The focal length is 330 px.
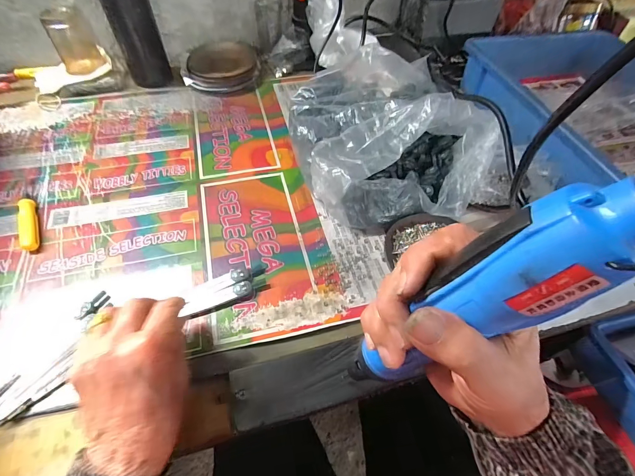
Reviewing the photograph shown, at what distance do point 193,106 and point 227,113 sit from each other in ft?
0.195

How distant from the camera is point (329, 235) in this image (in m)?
0.390

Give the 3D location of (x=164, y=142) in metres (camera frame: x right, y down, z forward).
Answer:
(-0.221, -0.138, 0.473)

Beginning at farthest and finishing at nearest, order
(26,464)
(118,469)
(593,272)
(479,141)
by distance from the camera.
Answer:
1. (479,141)
2. (26,464)
3. (118,469)
4. (593,272)

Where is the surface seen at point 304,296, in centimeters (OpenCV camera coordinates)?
(-1.3, 6.0, 33.9)

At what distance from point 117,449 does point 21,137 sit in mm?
475

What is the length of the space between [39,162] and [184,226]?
236 mm

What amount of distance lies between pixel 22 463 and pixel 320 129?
442 millimetres

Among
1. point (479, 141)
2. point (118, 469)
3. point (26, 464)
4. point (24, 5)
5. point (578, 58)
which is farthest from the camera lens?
point (578, 58)

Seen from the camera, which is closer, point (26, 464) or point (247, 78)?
point (26, 464)

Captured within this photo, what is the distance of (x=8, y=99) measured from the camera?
0.508 m

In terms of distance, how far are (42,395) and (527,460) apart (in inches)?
13.97

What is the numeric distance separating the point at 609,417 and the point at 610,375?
0.237ft

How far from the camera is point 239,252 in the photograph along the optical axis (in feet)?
1.206

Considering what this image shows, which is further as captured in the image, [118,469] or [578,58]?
[578,58]

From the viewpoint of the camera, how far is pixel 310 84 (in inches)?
19.09

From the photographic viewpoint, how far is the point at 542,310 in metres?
0.118

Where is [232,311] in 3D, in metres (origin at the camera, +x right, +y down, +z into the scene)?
(-0.084, 0.073, 0.324)

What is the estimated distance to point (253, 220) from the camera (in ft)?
1.301

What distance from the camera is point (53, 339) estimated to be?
0.295 meters

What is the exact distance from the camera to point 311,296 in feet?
1.111

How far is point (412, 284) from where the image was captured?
15.4 centimetres
